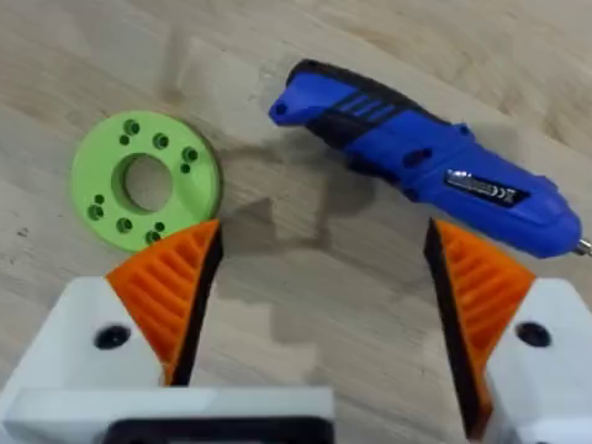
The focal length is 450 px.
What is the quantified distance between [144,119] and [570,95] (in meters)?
0.265

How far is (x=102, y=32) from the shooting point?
0.281 meters

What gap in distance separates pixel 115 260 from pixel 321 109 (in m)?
0.165

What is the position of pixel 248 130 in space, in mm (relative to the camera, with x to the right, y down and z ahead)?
(-30, -58, 287)

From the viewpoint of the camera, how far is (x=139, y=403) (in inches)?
3.81

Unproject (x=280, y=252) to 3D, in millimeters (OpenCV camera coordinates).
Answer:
(-10, 20, 296)

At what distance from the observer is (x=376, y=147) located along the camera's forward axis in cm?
25.1

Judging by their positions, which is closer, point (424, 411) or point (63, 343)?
point (63, 343)

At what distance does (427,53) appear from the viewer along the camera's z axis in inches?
11.01

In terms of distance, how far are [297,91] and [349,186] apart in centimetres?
7.3

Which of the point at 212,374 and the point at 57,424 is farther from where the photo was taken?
the point at 212,374

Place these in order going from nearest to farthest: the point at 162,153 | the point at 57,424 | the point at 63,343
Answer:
1. the point at 57,424
2. the point at 63,343
3. the point at 162,153

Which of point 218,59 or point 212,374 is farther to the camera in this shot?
point 212,374

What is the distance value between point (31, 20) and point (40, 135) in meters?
0.070

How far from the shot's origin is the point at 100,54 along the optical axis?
11.14 inches

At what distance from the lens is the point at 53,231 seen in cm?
29.6

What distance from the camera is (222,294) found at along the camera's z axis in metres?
0.300

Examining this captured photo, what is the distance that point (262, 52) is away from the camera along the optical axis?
0.923 feet

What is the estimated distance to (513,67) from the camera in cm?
28.0

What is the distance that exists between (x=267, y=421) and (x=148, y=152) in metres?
0.211

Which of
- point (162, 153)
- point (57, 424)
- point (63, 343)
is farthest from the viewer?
point (162, 153)

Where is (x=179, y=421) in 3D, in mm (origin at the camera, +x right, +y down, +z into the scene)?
(-23, 40, 93)

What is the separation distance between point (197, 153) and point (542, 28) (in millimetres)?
228
